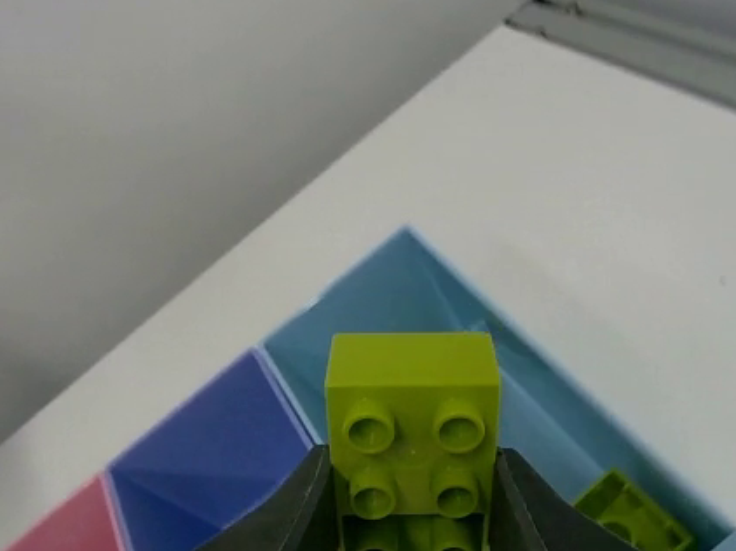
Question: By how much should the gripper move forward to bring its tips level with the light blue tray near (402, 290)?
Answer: 122 mm

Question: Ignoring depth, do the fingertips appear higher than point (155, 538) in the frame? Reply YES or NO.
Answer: YES

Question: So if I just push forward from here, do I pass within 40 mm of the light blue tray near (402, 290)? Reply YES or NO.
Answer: NO

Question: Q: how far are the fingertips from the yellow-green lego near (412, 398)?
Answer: 33 mm

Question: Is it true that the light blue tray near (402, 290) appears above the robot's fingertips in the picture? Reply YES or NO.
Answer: YES

